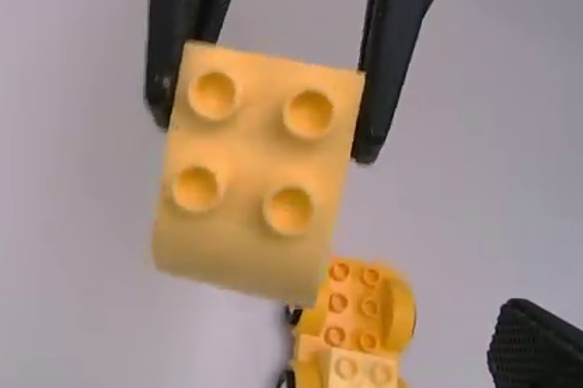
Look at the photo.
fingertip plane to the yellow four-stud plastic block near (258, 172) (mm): 12
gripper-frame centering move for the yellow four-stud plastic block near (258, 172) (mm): right: 5, up: 26
